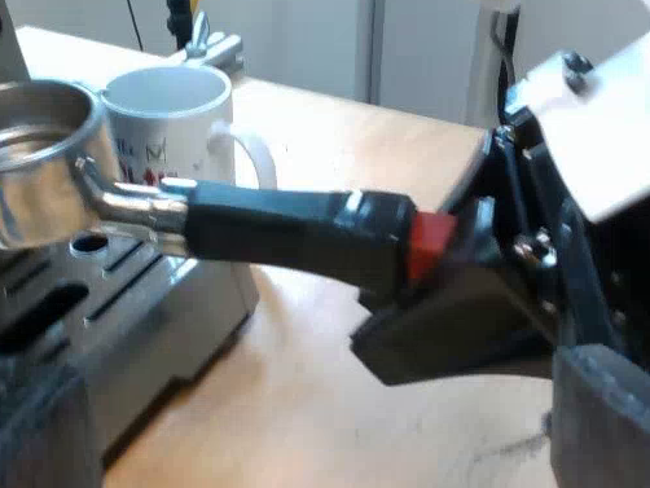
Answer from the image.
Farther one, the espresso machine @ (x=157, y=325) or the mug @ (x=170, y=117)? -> It would be the mug.
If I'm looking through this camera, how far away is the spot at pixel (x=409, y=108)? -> Around 52.1 in.
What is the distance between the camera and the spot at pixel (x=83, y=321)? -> 14.1 in.
